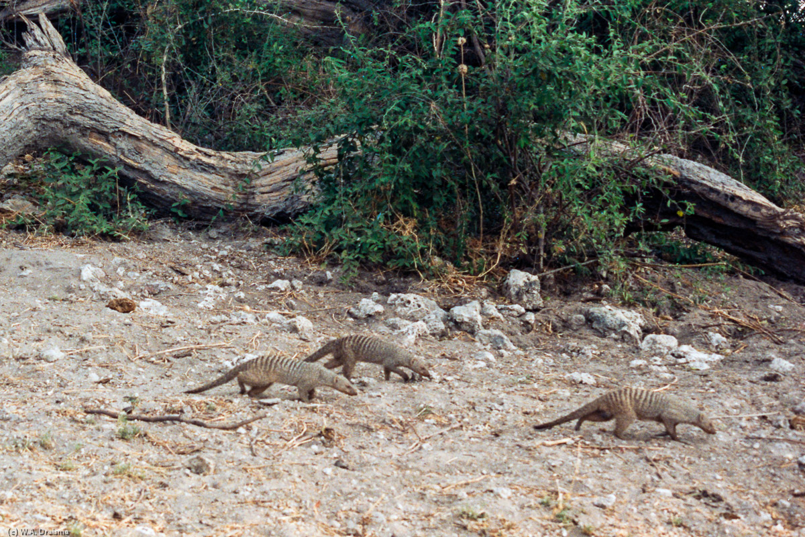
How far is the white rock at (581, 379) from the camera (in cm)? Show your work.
Edge pixels: (565, 376), (595, 380)
Actual span ~ 19.4 cm
Span in pixels = sqrt((595 - 565)**2 + (380 - 376)**2) = 30 px
Focal length ~ 1470 px
Depth = focal length * actual span / span in pixels = 1470 * 19.4 / 30 = 950.6 cm
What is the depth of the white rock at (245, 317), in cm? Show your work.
Edge pixels: (229, 318), (256, 318)
Actual span ~ 19.3 cm
Span in pixels = 256 - 229 = 27 px
Depth = focal length * actual span / span in pixels = 1470 * 19.3 / 27 = 1050.8 cm
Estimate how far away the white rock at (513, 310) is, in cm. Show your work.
Edge pixels: (499, 311), (525, 310)
Actual span ~ 20.4 cm
Span in pixels = sqrt((525 - 499)**2 + (311 - 310)**2) = 26 px
Depth = focal length * actual span / span in pixels = 1470 * 20.4 / 26 = 1153.4 cm
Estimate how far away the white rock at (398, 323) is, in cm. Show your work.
Edge pixels: (385, 320), (407, 327)
Actual span ~ 17.0 cm
Span in pixels = sqrt((407 - 385)**2 + (327 - 320)**2) = 23 px
Depth = focal length * actual span / span in pixels = 1470 * 17.0 / 23 = 1086.5 cm
